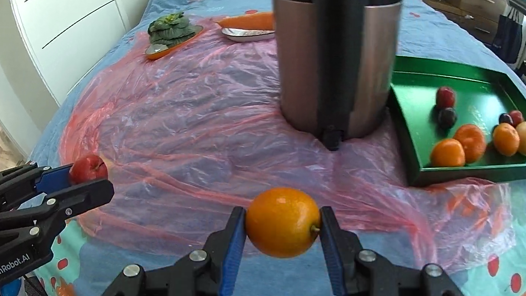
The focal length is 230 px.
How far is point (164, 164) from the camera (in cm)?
25.6
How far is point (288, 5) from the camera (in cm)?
16.9
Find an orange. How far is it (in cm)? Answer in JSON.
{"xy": [282, 222], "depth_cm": 10.2}
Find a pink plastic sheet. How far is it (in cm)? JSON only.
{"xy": [199, 134], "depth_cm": 28.0}
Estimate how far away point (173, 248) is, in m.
0.189
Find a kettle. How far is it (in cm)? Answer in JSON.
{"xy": [335, 15], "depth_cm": 14.8}
